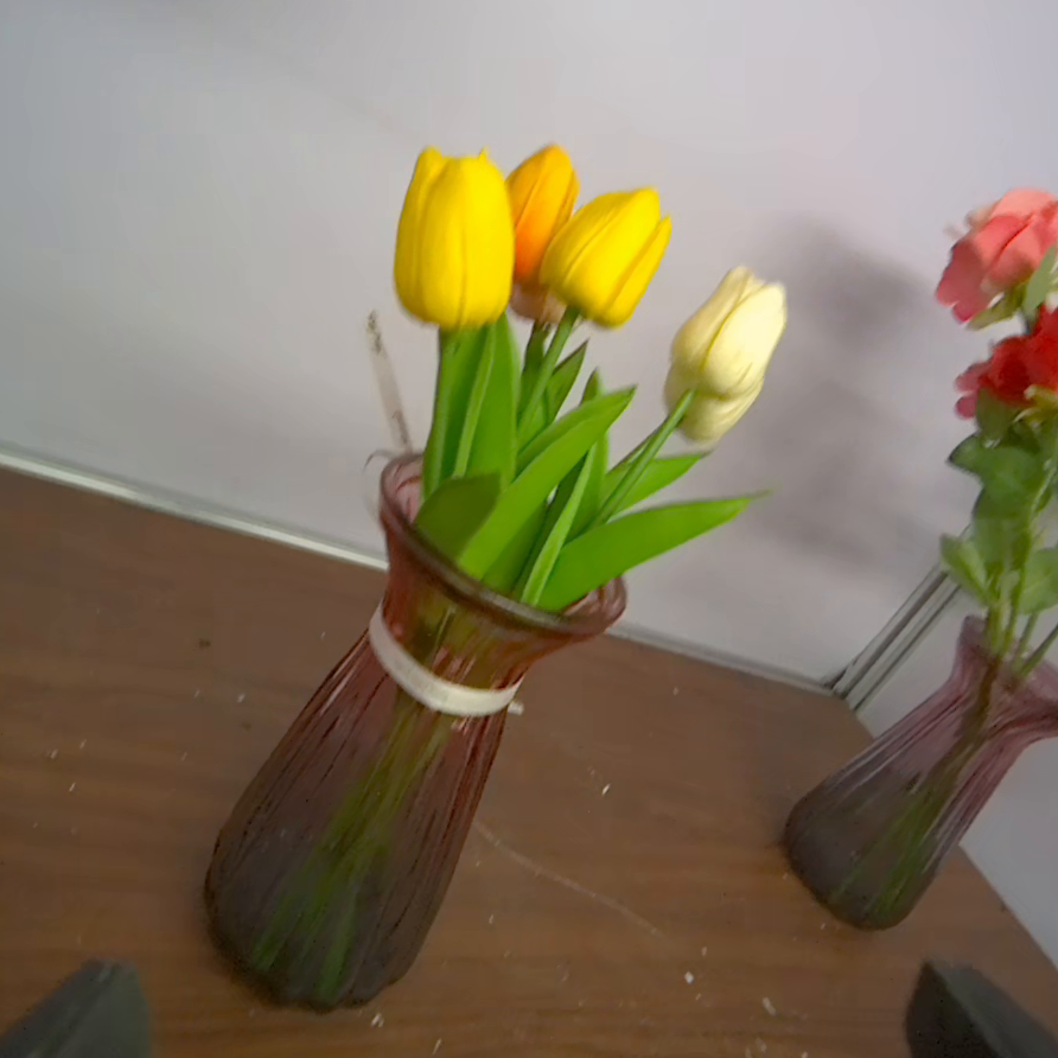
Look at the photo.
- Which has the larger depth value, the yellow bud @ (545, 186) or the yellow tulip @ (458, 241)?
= yellow bud
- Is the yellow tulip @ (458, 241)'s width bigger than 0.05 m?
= No
